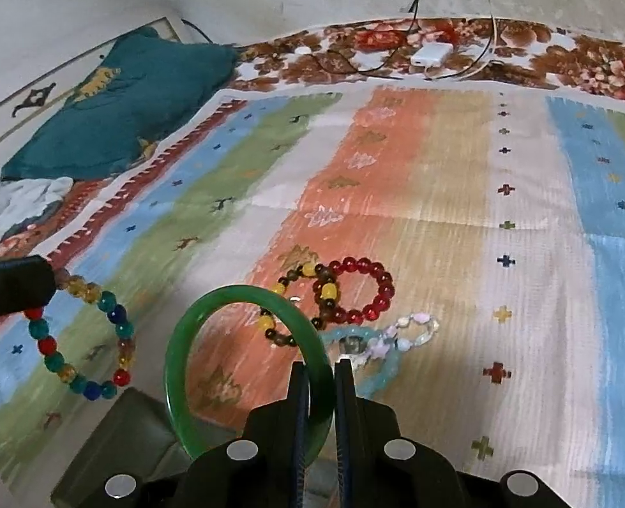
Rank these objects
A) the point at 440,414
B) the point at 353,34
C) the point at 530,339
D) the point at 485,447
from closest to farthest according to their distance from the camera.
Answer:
the point at 485,447
the point at 440,414
the point at 530,339
the point at 353,34

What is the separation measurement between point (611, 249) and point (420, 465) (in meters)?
0.34

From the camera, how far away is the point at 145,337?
33.2 centimetres

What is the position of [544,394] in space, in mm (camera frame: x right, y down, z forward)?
(152, 90, 213)

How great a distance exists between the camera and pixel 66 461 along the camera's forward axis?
9.26 inches

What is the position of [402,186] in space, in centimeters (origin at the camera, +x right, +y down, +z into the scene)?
(10.2, -7.9, 43.8)

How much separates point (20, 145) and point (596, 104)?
1244 mm

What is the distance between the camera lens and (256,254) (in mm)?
396

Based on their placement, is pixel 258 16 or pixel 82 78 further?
pixel 258 16

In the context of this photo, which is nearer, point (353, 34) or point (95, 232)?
point (95, 232)

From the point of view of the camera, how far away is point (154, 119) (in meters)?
0.75

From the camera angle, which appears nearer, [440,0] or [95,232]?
[95,232]

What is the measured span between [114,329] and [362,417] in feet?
1.08

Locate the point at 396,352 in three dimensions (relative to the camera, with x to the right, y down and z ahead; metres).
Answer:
(0.060, 0.070, 0.271)

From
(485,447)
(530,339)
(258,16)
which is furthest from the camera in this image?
(258,16)

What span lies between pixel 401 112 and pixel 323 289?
1.338 ft

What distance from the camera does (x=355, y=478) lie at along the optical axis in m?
0.07

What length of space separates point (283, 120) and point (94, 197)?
1.207ft

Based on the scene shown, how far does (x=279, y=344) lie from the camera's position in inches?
11.81

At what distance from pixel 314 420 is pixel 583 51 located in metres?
0.97

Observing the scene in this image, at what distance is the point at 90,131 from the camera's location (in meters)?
0.71

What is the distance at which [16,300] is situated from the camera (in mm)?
116

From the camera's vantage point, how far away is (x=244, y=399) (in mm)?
265
